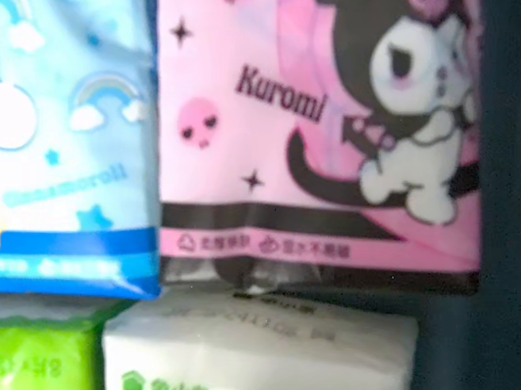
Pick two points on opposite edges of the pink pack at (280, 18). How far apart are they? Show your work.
True size ≈ 4.8 cm
Edges: (158, 16), (480, 22)
Apparent size = √((480 - 158)² + (22 - 16)²) = 322 px
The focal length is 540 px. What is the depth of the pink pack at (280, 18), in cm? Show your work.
Distance = focal length × true size / apparent size = 540 × 4.8 / 322 = 8.0 cm
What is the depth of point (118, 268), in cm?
9.1
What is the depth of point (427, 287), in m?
0.082
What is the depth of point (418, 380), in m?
0.114
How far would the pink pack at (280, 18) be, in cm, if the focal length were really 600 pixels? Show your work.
Distance = focal length × true size / apparent size = 600 × 4.8 / 322 = 8.9 cm
